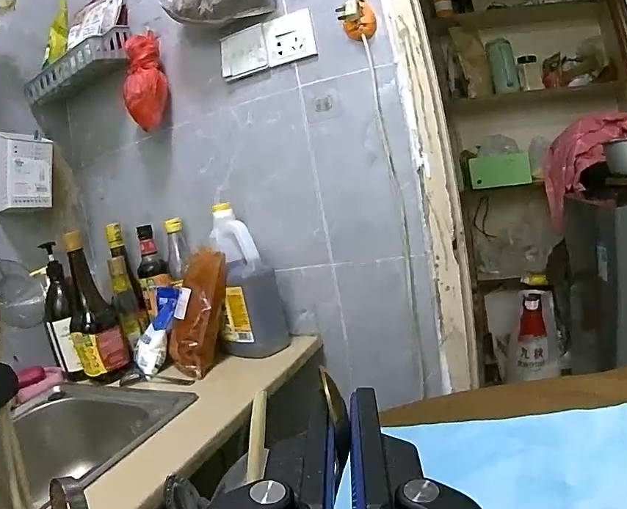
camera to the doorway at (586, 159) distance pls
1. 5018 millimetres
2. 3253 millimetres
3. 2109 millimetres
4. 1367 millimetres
4. 1367 millimetres
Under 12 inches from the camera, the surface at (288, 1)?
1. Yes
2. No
2. No
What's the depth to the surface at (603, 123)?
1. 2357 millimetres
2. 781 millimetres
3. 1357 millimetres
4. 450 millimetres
3. 1357 millimetres
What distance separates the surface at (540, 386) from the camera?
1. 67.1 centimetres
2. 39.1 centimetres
2. 39.1 centimetres
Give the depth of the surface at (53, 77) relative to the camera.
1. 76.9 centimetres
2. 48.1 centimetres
1. 76.9 centimetres
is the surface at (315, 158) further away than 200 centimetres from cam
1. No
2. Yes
1. No
